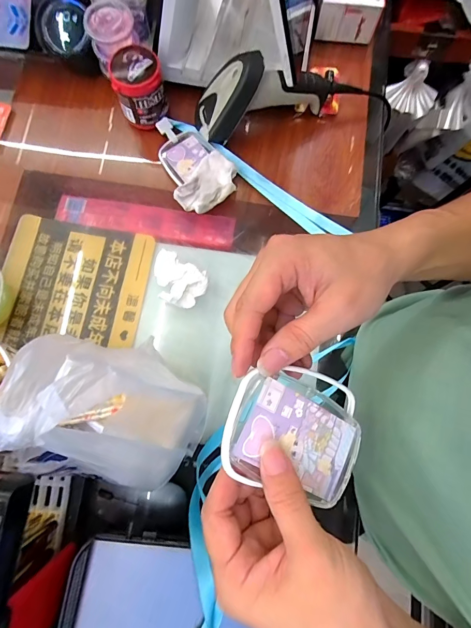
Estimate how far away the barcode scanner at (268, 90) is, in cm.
46.5
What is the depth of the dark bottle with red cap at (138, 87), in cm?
47.2
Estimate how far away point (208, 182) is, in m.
0.455
